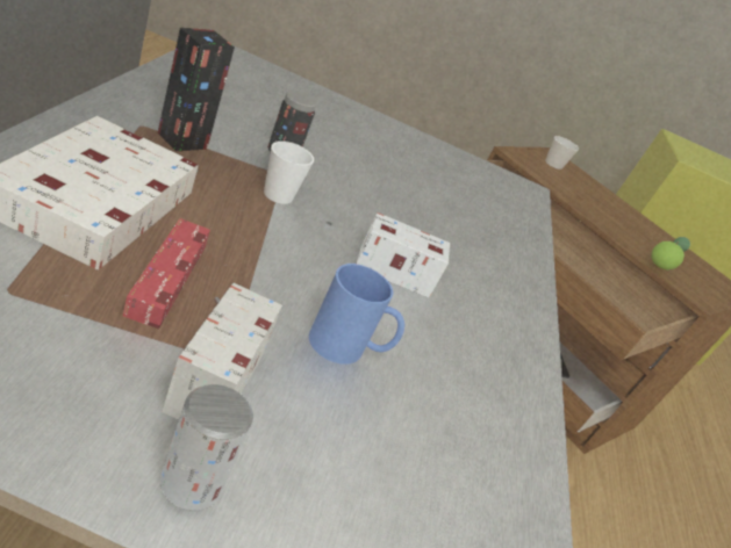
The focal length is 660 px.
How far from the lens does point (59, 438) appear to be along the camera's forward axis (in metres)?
0.658

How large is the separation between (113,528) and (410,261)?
0.638 meters

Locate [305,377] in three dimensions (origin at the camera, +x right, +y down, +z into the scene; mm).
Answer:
(-79, 136, 864)

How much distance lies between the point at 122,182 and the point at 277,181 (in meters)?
0.290

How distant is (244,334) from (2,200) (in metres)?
0.393

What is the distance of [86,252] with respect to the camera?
86.3 cm

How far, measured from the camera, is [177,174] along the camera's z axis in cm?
102.8

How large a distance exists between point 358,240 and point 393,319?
208mm

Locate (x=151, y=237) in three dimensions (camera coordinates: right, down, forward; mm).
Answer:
(-318, -55, 974)

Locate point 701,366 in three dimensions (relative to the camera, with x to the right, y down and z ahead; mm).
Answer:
(1302, 360, 2638)

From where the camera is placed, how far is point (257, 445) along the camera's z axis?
0.748m

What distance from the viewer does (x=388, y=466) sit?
799 millimetres

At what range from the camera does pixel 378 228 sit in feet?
3.592

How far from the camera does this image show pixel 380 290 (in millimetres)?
918

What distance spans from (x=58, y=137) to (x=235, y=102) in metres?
0.540

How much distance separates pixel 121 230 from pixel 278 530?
458mm

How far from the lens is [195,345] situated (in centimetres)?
70.7

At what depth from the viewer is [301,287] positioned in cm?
101.8
